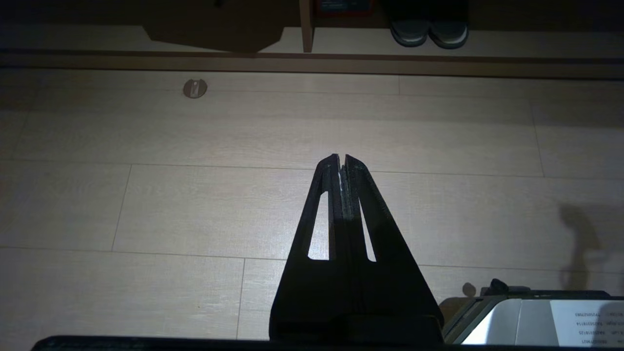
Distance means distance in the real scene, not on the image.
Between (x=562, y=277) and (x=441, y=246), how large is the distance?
0.244 m

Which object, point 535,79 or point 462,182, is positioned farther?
point 535,79

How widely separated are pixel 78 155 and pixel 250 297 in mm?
529

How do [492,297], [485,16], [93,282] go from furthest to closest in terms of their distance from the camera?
[485,16], [93,282], [492,297]

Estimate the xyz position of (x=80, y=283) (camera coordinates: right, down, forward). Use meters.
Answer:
(-0.482, 0.217, 0.650)

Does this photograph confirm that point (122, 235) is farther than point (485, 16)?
No

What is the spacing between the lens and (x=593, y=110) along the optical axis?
2.403 ft

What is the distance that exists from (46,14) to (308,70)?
25.84 inches

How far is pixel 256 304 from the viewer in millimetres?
624

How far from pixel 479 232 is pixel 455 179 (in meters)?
0.121

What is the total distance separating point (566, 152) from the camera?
705 mm

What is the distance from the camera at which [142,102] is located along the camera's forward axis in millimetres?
772

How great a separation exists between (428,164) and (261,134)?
387 mm

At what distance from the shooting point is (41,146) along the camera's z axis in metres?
0.747

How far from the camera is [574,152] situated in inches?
27.75

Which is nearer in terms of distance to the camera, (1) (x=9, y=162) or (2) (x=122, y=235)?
(2) (x=122, y=235)

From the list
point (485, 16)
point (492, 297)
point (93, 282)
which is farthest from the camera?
point (485, 16)

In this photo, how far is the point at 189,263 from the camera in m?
0.652

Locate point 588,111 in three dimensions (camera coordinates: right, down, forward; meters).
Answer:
(0.648, -0.160, 0.733)

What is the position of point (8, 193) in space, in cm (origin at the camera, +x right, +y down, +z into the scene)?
(-69.6, 3.1, 71.7)

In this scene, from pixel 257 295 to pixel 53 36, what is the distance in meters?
0.776

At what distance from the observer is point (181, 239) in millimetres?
669

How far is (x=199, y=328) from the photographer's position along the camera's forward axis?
61.3cm
